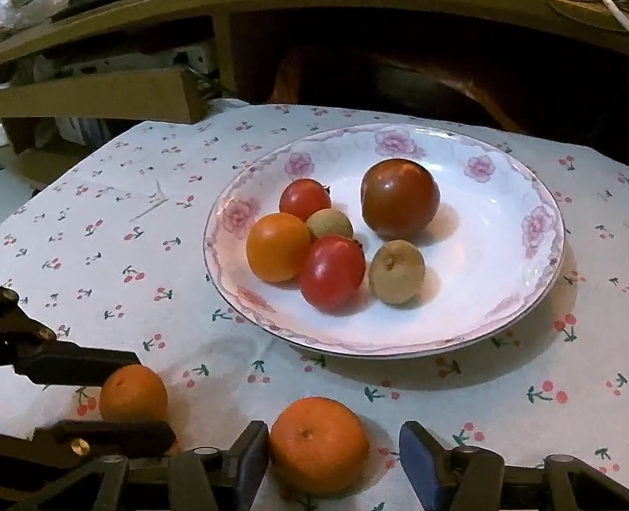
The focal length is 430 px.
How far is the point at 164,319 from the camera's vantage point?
0.218 m

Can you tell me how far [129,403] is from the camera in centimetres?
15.3

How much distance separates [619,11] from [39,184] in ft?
2.821

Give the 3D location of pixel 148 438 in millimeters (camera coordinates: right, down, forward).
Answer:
(-65, 68, 146)

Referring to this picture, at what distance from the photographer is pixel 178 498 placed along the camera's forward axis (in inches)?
2.69

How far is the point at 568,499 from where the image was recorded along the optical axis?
5.8cm

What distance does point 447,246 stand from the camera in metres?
0.222

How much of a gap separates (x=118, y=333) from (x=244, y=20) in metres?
0.321

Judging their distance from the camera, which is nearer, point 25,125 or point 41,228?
point 41,228

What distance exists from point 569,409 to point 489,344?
4.8 centimetres

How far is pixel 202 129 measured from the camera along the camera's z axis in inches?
15.15

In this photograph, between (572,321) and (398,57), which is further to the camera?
(398,57)

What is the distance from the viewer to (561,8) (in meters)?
0.229

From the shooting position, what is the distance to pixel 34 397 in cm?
18.7

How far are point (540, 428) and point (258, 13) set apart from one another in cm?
42.1

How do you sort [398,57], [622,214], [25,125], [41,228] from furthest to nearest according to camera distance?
[25,125] > [398,57] > [41,228] > [622,214]

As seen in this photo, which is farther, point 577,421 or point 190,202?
point 190,202

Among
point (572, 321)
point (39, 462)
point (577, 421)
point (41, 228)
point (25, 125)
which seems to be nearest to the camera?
point (39, 462)

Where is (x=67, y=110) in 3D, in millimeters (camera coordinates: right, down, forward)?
(-343, -216, 510)

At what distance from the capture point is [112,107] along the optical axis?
0.454 m

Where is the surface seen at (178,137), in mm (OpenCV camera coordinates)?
(-127, -115, 385)

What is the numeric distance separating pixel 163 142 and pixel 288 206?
0.699 ft

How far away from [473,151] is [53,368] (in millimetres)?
251
